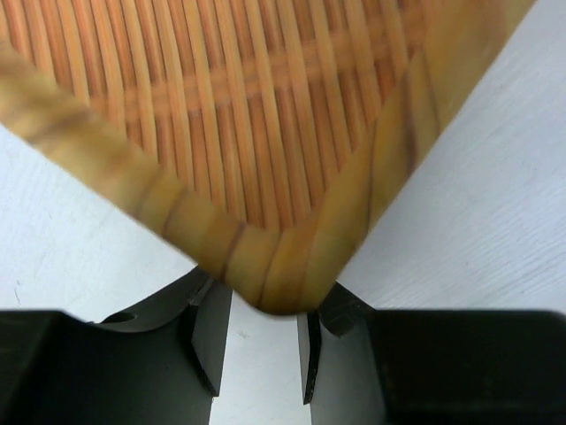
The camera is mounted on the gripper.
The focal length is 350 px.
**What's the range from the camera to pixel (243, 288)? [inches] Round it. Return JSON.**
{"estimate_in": 3}

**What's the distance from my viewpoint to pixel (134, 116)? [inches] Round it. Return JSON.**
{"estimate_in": 3}

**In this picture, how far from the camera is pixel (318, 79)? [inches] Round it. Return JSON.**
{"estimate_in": 3}

